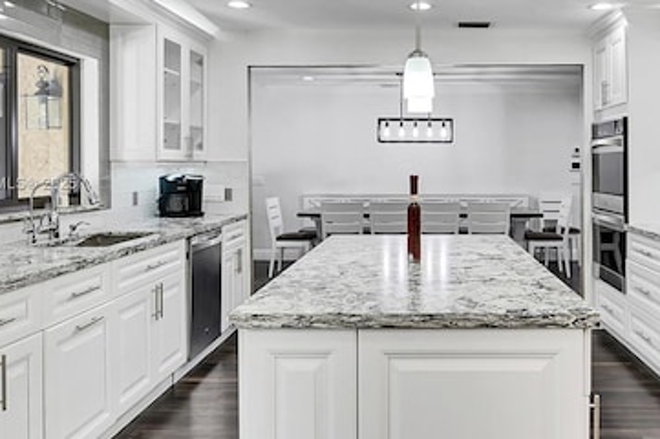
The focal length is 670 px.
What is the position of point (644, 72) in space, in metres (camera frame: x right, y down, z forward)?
(2.15, -1.01, 4.31)

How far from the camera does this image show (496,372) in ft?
5.80

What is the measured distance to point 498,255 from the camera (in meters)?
2.86

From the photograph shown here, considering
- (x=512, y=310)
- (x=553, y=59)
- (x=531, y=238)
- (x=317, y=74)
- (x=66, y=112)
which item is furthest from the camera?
(x=317, y=74)

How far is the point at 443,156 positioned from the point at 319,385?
317 inches

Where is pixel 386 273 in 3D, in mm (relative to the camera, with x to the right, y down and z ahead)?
(208, 193, 2427)

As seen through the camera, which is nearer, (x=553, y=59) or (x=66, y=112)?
(x=66, y=112)

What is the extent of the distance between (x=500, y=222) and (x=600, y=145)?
2105mm

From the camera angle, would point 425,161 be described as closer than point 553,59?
No

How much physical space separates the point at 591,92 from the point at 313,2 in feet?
7.72

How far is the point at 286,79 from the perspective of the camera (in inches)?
366

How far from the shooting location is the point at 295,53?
5.43m

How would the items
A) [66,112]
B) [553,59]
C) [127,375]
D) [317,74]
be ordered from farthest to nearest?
[317,74] → [553,59] → [66,112] → [127,375]

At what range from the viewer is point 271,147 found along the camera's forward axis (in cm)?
973

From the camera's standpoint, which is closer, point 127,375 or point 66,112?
point 127,375

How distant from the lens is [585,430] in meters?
1.77

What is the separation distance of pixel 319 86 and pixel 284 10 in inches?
191

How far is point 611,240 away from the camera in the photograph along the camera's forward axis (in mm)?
4556

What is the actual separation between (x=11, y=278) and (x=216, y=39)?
3471 millimetres

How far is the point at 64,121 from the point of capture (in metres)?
4.19

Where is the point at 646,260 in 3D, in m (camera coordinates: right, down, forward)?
(1.94, 0.26, 3.90)

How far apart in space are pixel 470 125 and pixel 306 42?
4.66 m

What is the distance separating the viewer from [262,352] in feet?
6.04
